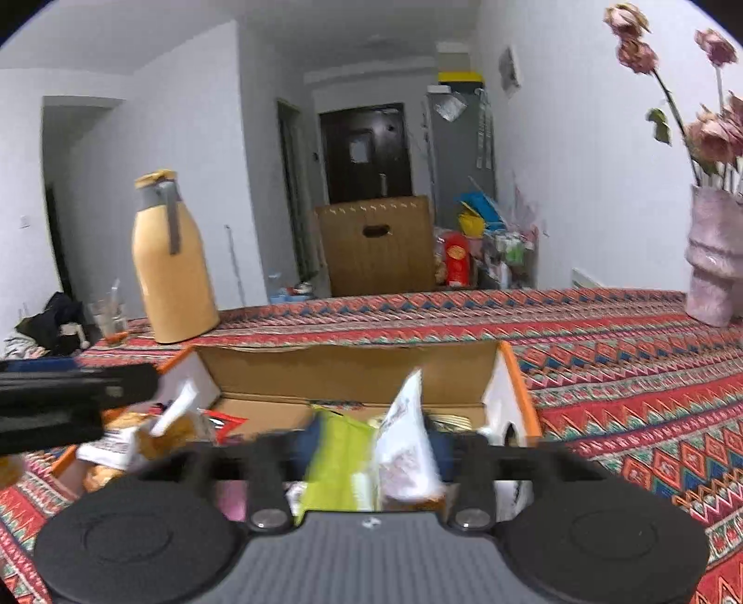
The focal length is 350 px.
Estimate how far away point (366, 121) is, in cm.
406.0
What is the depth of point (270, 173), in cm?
286.5
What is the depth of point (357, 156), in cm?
430.0
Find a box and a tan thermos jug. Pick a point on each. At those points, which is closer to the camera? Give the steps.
Box: at (377, 244), depth: about 112.7 cm
Tan thermos jug: at (166, 239), depth: about 49.2 cm
Comparison: 49.2 < 112.7
Closer to the camera: tan thermos jug
